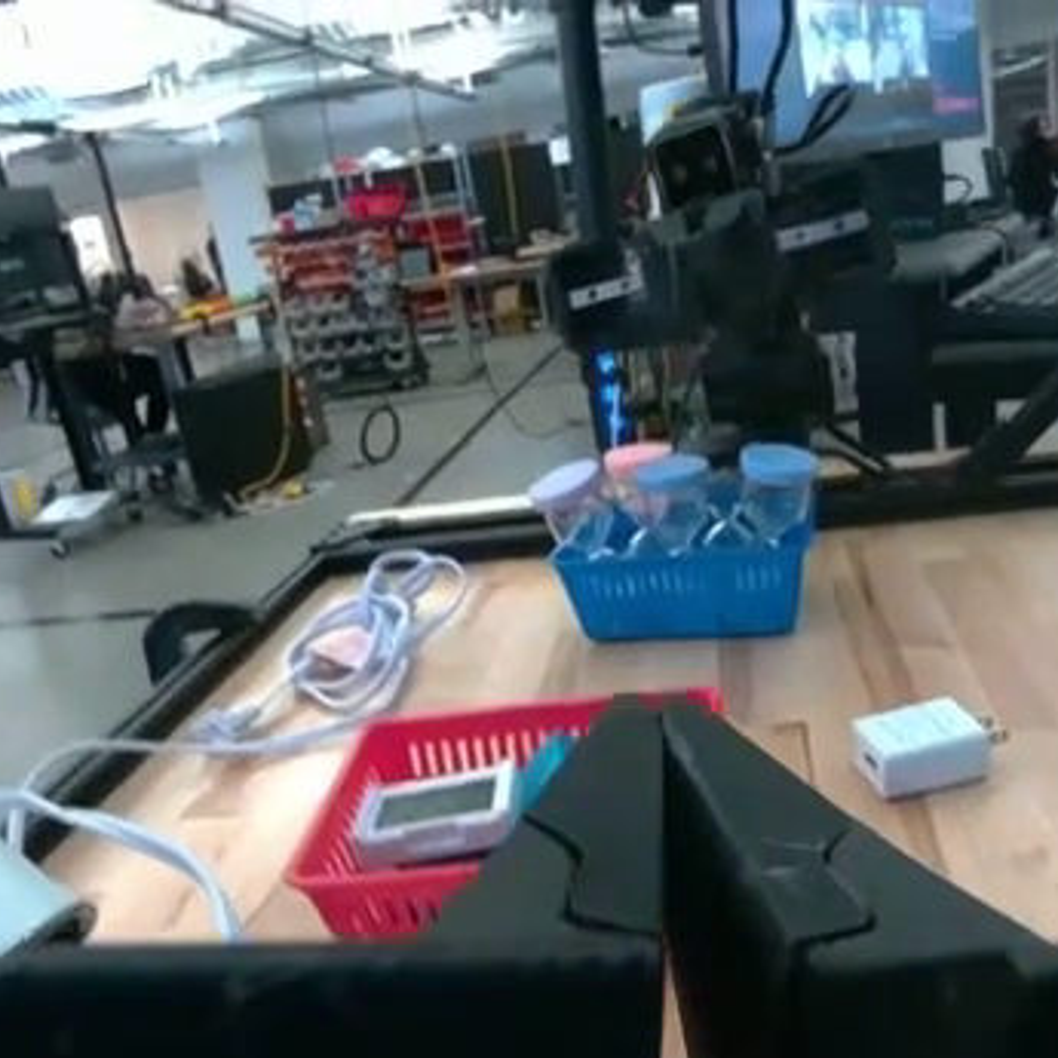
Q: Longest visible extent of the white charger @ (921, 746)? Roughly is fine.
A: 2 inches.
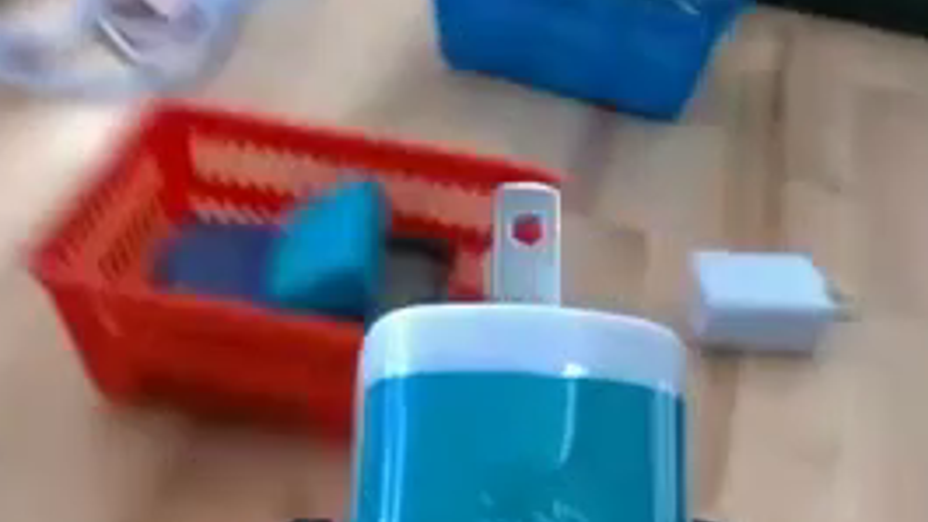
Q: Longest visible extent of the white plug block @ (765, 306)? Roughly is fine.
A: 2 inches.
